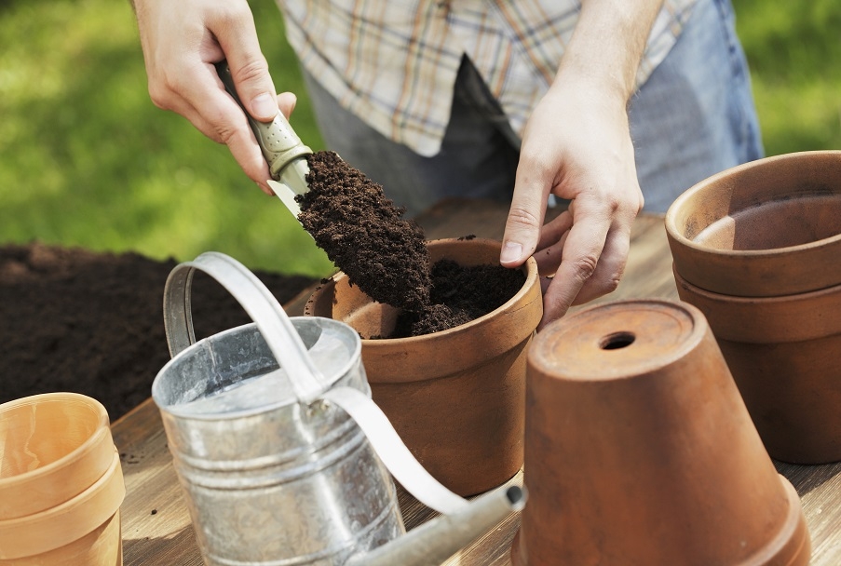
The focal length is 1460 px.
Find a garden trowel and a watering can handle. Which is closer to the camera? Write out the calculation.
Garden trowel: at (278, 150), depth ≈ 114.2 cm
Watering can handle: at (253, 307), depth ≈ 84.7 cm
Comparison: 84.7 < 114.2
Closer to the camera: watering can handle
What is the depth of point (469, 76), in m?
1.462
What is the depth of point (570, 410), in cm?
85.2
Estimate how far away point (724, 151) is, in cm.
153.2
